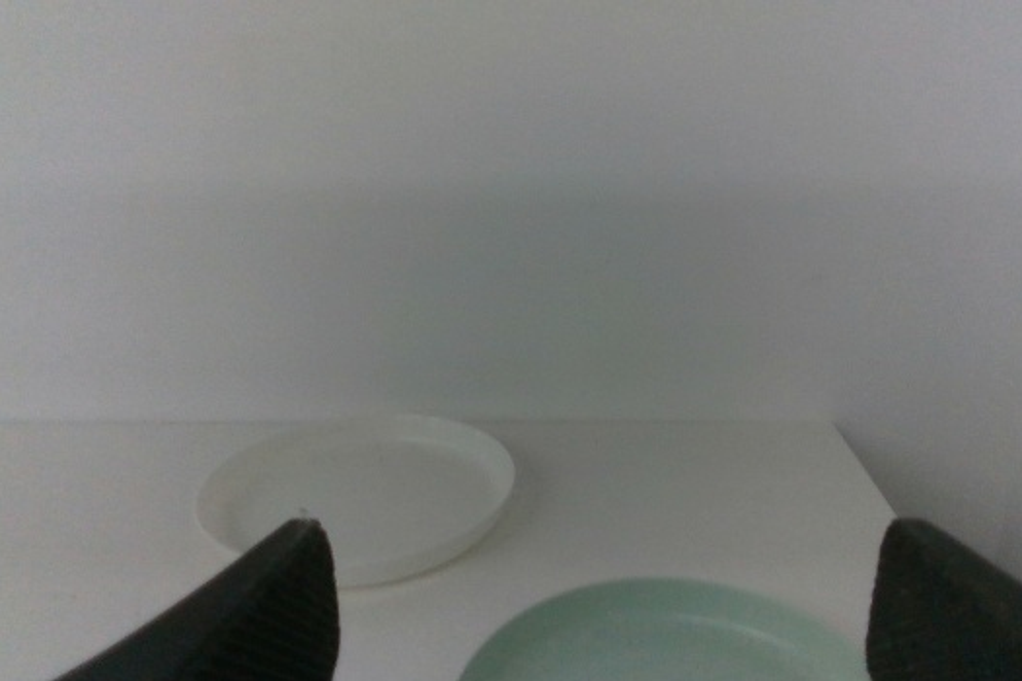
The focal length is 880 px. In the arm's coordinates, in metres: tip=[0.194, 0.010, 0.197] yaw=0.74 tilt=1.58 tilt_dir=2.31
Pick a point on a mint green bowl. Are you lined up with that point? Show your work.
Mint green bowl: pixel (657, 643)
Spot straight below the gripper: below the picture
Gap right in the picture ≈ 0.047 m
Gap up in the picture ≈ 0.249 m
Picture right, in the arm's axes = (cos(yaw), sin(yaw)) = (cos(0.74), sin(0.74)) = (0.738, 0.674)
Picture up, in the arm's axes = (-sin(yaw), cos(yaw)) = (-0.674, 0.738)
Move = gap right * picture right + gap up * picture up = 0.047 * (0.738, 0.674) + 0.249 * (-0.674, 0.738) = (-0.133, 0.215) m
Target = tip + move = (0.194, 0.010) + (-0.133, 0.215) = (0.061, 0.225) m
Length of the move = sqrt((-0.133)^2 + 0.215^2) = 0.253 m
Lined up (within 0.02 m)? 0.253 >= 0.02, so no
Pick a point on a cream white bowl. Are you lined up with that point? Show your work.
Cream white bowl: pixel (353, 495)
Spot straight below the gripper: below the picture
Gap right in the picture ≈ -0.126 m
Gap up in the picture ≈ 0.377 m
Picture right, in the arm's axes = (cos(yaw), sin(yaw)) = (cos(0.74), sin(0.74)) = (0.738, 0.674)
Picture up, in the arm's axes = (-sin(yaw), cos(yaw)) = (-0.674, 0.738)
Move = gap right * picture right + gap up * picture up = -0.126 * (0.738, 0.674) + 0.377 * (-0.674, 0.738) = (-0.347, 0.193) m
Target = tip + move = (0.194, 0.010) + (-0.347, 0.193) = (-0.153, 0.203) m
Length of the move = sqrt((-0.347)^2 + 0.193^2) = 0.397 m
Lined up (within 0.02 m)? 0.397 >= 0.02, so no
